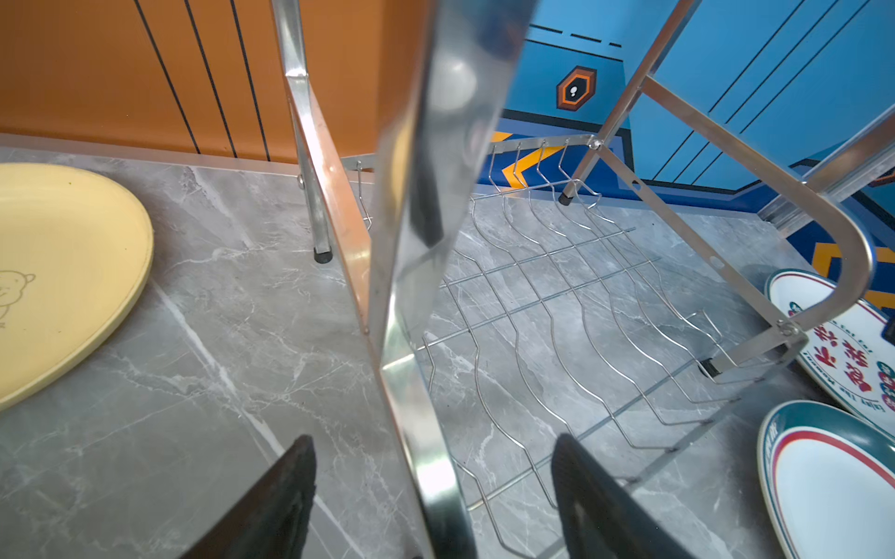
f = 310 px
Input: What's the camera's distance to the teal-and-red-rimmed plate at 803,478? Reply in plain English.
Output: 25.1 cm, roughly.
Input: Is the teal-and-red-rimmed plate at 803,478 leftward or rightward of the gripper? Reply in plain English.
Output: I'd say right.
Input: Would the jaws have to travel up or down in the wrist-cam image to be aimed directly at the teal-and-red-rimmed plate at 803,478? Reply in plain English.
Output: That's a move down.
